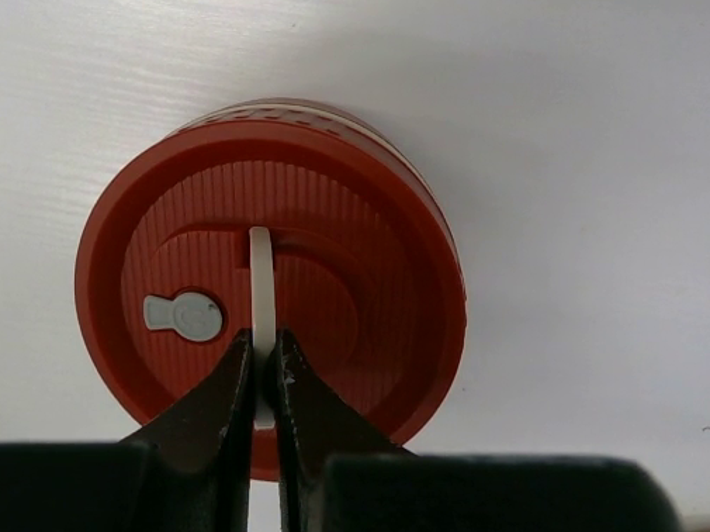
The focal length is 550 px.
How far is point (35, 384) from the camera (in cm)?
25.9
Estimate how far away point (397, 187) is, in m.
0.139
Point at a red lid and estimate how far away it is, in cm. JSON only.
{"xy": [369, 285], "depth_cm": 14.8}
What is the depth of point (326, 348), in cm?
15.2
